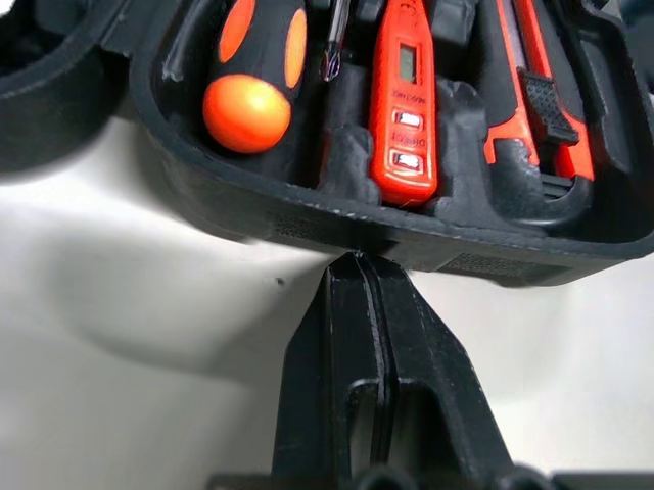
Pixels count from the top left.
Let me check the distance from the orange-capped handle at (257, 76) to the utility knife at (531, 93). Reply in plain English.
It's about 0.087 m.
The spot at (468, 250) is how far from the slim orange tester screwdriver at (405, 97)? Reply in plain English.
My estimate is 0.045 m.
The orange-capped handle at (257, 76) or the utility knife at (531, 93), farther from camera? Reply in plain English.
The utility knife is the more distant one.
